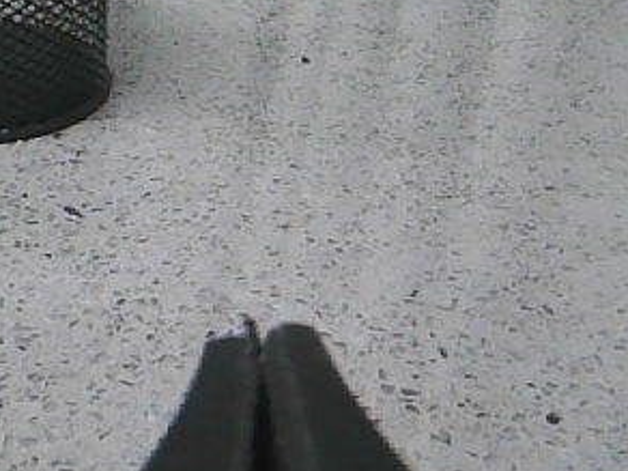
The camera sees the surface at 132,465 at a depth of 8 in.
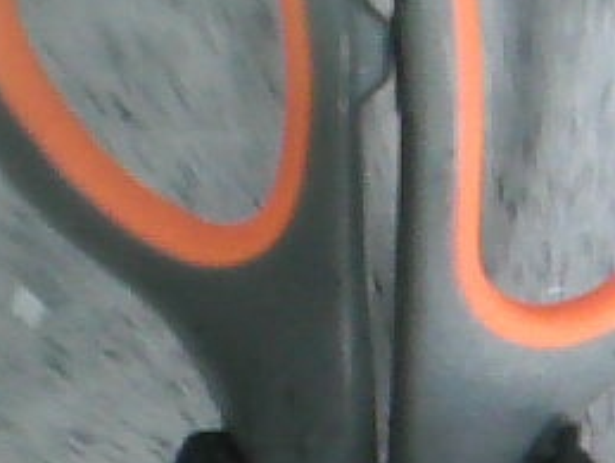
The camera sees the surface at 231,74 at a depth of 7 in.
